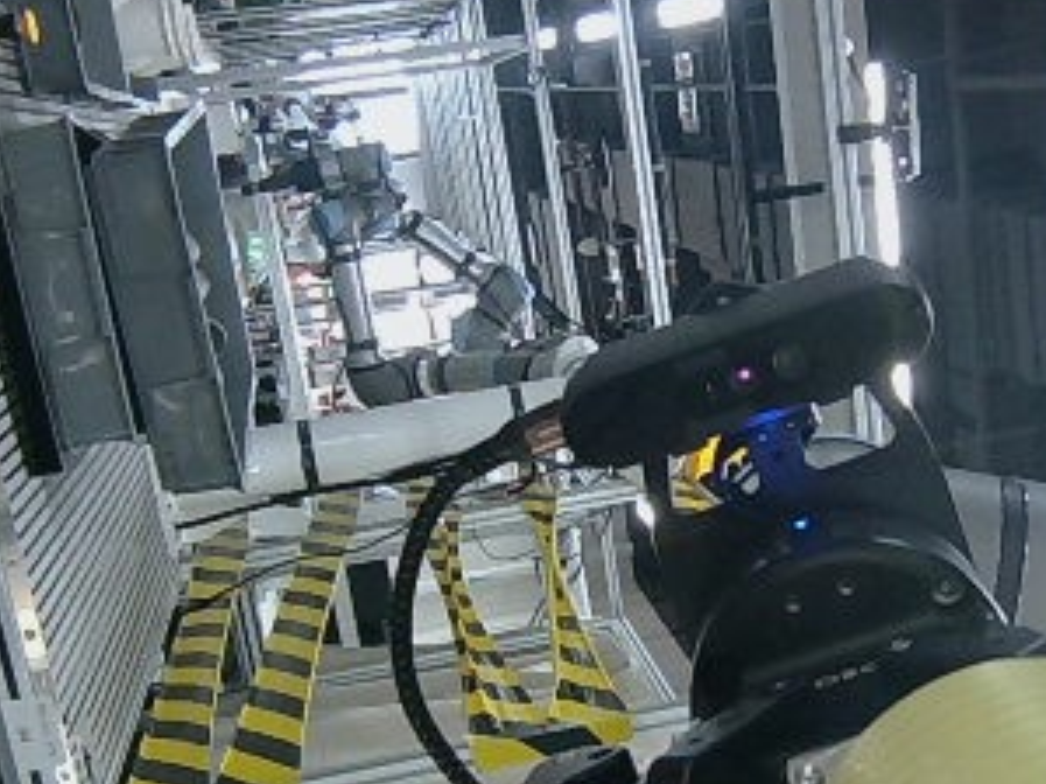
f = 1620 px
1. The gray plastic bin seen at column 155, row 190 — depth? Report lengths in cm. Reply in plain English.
From where the picture was taken, the gray plastic bin seen at column 155, row 190 is about 179.1 cm away.
